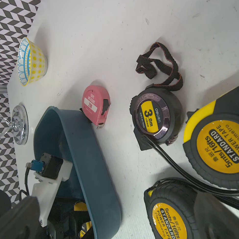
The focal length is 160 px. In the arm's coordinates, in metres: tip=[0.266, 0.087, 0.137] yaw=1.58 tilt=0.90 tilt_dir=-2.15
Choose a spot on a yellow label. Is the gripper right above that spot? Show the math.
Yellow label: pixel (155, 116)
Where the gripper would land: (191, 153)
Offset right in the picture: about -0.024 m
Offset up in the picture: about 0.039 m
Picture right, in the arm's axes = (cos(yaw), sin(yaw)) = (cos(1.58), sin(1.58)) = (-0.009, 1.000)
Picture up, in the arm's axes = (-sin(yaw), cos(yaw)) = (-1.000, -0.009)
Move = offset right * picture right + offset up * picture up = -0.024 * (-0.009, 1.000) + 0.039 * (-1.000, -0.009) = (-0.039, -0.024) m
Target = tip + move = (0.266, 0.087) + (-0.039, -0.024) = (0.227, 0.063) m
Distance to move = sqrt((-0.039)^2 + (-0.024)^2) = 0.046 m
Lined up (within 0.02 m)? 0.046 >= 0.02, so no
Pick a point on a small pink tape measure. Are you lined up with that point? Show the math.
Small pink tape measure: pixel (95, 105)
Where the gripper would land: (191, 153)
Offset right in the picture: about -0.140 m
Offset up in the picture: about 0.048 m
Picture right, in the arm's axes = (cos(yaw), sin(yaw)) = (cos(1.58), sin(1.58)) = (-0.009, 1.000)
Picture up, in the arm's axes = (-sin(yaw), cos(yaw)) = (-1.000, -0.009)
Move = offset right * picture right + offset up * picture up = -0.140 * (-0.009, 1.000) + 0.048 * (-1.000, -0.009) = (-0.047, -0.140) m
Target = tip + move = (0.266, 0.087) + (-0.047, -0.140) = (0.219, -0.053) m
Distance to move = sqrt((-0.047)^2 + (-0.140)^2) = 0.148 m
Lined up (within 0.02 m)? 0.148 >= 0.02, so no
